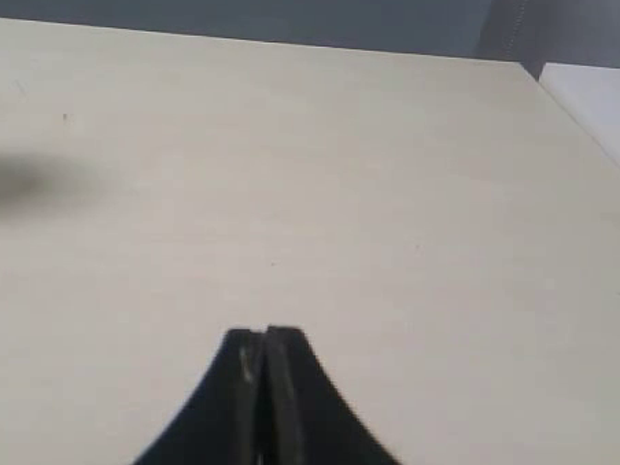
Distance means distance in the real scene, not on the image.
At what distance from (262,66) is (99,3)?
35.0 cm

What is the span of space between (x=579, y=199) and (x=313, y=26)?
51.4 centimetres

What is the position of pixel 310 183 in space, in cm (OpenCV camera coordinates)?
(0.0, -3.5, 47.7)

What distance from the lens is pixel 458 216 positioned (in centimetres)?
47.3

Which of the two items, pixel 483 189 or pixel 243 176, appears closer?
pixel 243 176

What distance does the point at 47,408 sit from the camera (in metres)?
0.300

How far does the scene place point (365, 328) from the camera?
373 mm

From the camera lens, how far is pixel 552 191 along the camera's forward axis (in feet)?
1.702

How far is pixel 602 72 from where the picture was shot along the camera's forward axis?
0.710m

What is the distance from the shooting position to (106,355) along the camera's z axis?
0.328 m

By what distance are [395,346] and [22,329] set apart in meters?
0.191

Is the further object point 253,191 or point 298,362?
point 253,191

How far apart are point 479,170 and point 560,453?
248 mm

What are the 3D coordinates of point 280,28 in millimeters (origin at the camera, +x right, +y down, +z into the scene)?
(-40, -278, 906)

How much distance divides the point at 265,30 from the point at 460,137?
43.4 cm

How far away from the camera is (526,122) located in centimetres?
60.6

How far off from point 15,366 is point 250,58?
0.396 meters

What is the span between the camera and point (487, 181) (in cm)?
51.6

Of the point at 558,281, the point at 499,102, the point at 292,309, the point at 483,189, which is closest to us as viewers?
the point at 292,309

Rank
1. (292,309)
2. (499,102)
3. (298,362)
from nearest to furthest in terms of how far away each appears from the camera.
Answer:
(298,362)
(292,309)
(499,102)

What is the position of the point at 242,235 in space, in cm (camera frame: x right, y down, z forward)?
(-4.2, 0.2, 41.8)

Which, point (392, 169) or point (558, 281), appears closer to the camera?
point (558, 281)

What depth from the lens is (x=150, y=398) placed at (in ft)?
1.029
